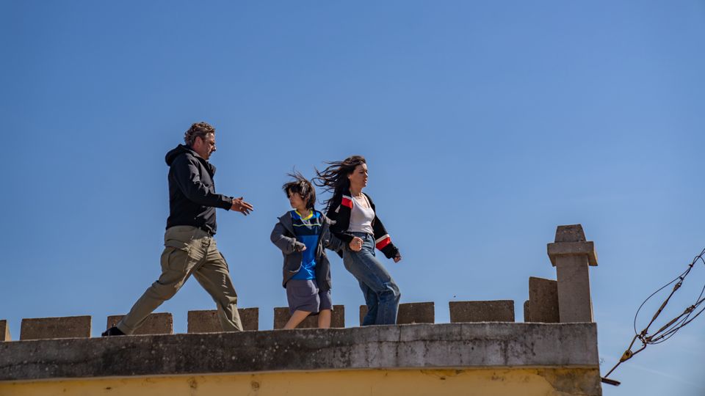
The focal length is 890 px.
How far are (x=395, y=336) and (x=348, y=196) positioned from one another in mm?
1855

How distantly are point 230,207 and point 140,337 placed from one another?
125 centimetres

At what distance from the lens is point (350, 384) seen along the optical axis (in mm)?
6574

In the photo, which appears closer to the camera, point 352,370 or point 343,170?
point 352,370

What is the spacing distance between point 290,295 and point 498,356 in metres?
2.17

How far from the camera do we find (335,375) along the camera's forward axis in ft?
21.6

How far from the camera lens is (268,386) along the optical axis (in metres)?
6.65

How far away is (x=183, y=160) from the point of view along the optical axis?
7469 millimetres

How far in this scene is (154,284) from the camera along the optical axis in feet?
23.6

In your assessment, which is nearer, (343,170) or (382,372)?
(382,372)

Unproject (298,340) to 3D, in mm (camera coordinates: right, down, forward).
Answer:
(-399, 1055, 6598)

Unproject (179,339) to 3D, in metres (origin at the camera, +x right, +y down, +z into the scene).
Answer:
(-1.29, 1.06, 6.68)

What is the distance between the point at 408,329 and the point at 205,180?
2.27 metres

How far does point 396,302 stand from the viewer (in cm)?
748

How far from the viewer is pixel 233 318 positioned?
742cm

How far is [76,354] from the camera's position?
675 centimetres

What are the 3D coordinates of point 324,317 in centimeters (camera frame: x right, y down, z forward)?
(-24, 106, 788)

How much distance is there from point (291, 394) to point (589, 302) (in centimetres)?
245

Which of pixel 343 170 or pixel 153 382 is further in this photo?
pixel 343 170

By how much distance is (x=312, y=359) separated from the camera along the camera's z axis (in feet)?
21.5

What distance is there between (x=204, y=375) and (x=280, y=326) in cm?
135
